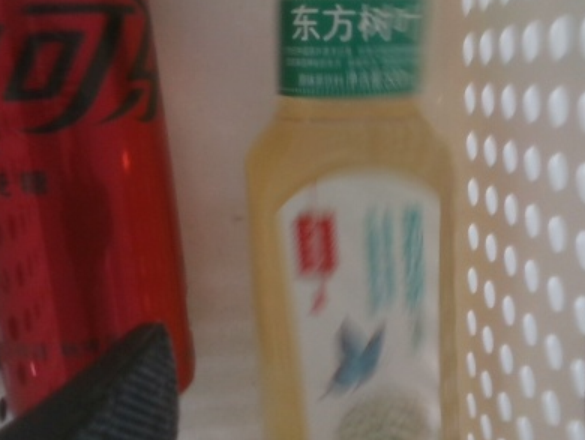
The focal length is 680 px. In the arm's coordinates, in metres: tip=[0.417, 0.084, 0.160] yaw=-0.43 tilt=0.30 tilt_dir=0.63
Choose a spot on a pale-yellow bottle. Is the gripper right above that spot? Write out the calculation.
Pale-yellow bottle: at (353, 224)
Where the gripper would land: (347, 293)
Gap right in the image ≈ 0.002 m
Gap up in the image ≈ 0.017 m
Image right, in the arm's axes = (cos(yaw), sin(yaw)) = (cos(-0.43), sin(-0.43)) = (0.909, -0.417)
Image up, in the arm's axes = (-sin(yaw), cos(yaw)) = (0.417, 0.909)
Move = gap right × image right + gap up × image up = 0.002 × (0.909, -0.417) + 0.017 × (0.417, 0.909) = (0.009, 0.015) m
Goal = tip + move = (0.417, 0.084) + (0.009, 0.015) = (0.426, 0.099) m
Distance to move = √(0.009² + 0.015²) = 0.017 m
Lined up (within 0.02 m)? 0.017 < 0.02, so yes
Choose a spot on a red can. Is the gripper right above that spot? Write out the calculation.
Red can: at (50, 149)
Where the gripper would land: (347, 293)
Gap right in the image ≈ -0.072 m
Gap up in the image ≈ 0.039 m
Image right, in the arm's axes = (cos(yaw), sin(yaw)) = (cos(-0.43), sin(-0.43)) = (0.909, -0.417)
Image up, in the arm's axes = (-sin(yaw), cos(yaw)) = (0.417, 0.909)
Move = gap right × image right + gap up × image up = -0.072 × (0.909, -0.417) + 0.039 × (0.417, 0.909) = (-0.049, 0.065) m
Goal = tip + move = (0.417, 0.084) + (-0.049, 0.065) = (0.368, 0.149) m
Distance to move = √((-0.049)² + 0.065²) = 0.081 m
Lined up (within 0.02 m)? 0.081 ≥ 0.02, so no
